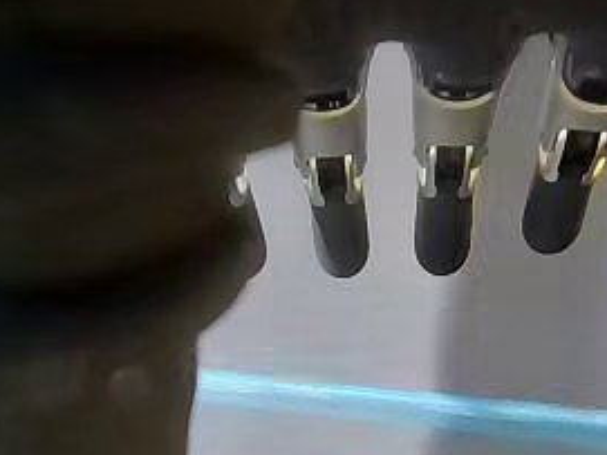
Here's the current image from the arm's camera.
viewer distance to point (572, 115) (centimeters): 13.1
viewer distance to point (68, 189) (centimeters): 5.7
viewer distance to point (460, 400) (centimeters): 73.7
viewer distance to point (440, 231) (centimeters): 17.5
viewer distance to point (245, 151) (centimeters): 6.8
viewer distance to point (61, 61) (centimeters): 5.4
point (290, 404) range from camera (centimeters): 80.3
